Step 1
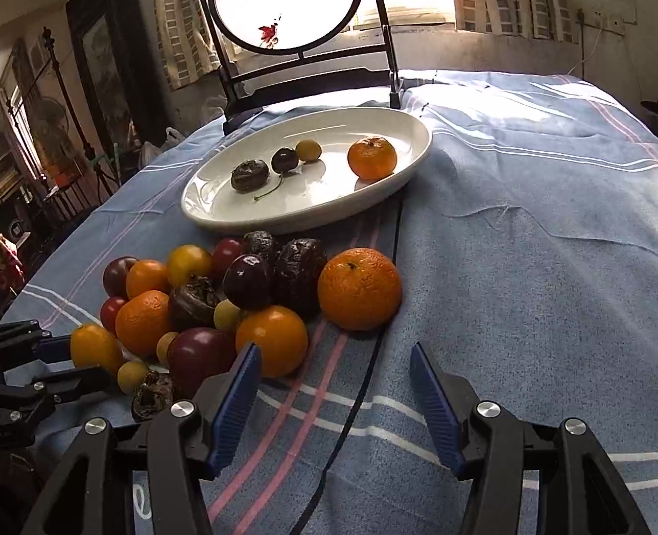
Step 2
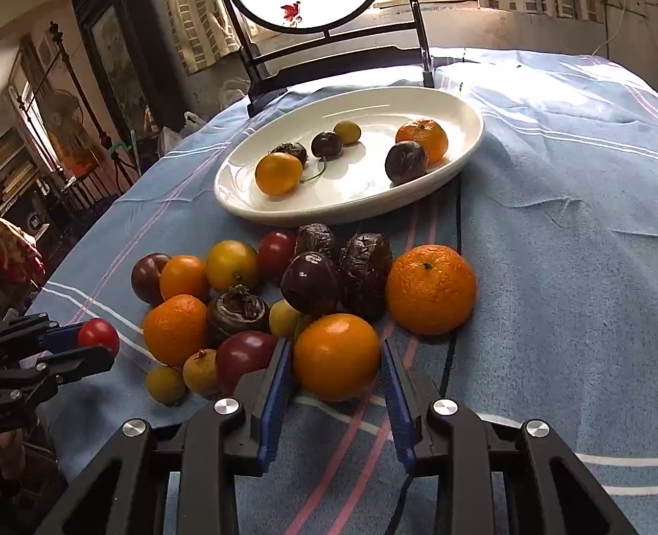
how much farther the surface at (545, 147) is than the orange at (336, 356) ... 11.8 centimeters
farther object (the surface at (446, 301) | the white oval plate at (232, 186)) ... the white oval plate at (232, 186)
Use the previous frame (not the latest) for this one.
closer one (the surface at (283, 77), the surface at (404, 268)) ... the surface at (404, 268)
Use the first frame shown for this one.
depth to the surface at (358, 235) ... 22.5 centimeters
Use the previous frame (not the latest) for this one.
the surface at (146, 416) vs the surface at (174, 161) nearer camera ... the surface at (146, 416)
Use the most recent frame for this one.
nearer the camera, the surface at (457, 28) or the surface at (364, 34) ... the surface at (364, 34)
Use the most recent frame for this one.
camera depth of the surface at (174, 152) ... 50.7 centimeters
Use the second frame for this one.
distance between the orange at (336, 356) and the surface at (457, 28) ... 126.1 centimeters
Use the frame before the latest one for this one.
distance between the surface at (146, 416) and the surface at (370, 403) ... 11.3 centimeters
